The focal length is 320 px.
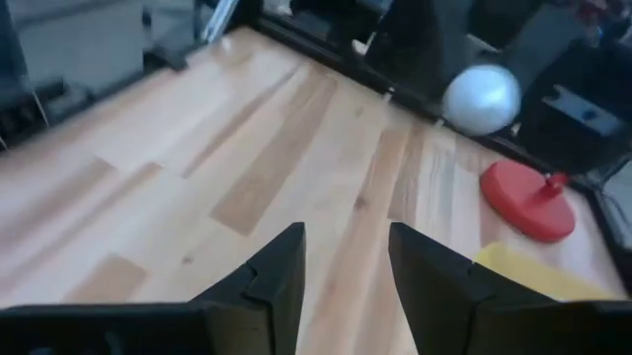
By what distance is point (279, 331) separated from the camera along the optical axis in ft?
0.22

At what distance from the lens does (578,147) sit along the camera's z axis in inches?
6.54

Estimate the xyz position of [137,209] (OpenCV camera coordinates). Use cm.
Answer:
(-17.0, 2.8, 30.3)

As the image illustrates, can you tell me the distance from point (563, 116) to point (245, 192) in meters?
0.29

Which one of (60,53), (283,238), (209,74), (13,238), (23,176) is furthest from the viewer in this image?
(209,74)

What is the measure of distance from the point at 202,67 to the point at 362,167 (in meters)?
0.28

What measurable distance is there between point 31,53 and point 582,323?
0.42 meters

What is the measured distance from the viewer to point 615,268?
0.48 m

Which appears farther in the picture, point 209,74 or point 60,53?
point 209,74

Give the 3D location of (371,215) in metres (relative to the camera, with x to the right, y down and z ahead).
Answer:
(0.067, 0.044, 0.393)

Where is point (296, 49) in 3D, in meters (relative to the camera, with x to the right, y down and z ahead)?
(-0.039, -0.249, 0.614)

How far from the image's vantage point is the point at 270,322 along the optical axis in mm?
60

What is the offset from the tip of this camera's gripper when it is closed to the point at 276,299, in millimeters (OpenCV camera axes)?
(-19, 5, -46)

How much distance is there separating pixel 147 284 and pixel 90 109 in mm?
228

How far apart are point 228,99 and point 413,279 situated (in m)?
0.42

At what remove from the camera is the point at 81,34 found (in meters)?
0.35

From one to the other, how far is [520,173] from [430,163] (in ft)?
0.51

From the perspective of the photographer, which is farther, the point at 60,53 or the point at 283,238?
the point at 60,53

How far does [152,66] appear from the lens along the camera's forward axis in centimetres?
44.7

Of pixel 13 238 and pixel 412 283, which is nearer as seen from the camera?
pixel 412 283

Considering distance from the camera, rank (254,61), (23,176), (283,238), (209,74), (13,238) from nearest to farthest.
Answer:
(283,238) < (13,238) < (23,176) < (209,74) < (254,61)

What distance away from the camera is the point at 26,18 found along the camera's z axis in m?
0.29

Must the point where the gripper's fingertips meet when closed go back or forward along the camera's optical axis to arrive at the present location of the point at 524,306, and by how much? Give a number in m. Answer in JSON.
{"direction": "back", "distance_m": 0.062}

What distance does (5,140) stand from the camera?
0.29 m

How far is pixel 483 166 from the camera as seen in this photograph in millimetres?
555

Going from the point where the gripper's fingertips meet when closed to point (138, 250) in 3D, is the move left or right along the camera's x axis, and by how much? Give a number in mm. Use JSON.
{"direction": "left", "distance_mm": 166}

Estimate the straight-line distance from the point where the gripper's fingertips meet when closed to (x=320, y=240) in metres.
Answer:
0.24
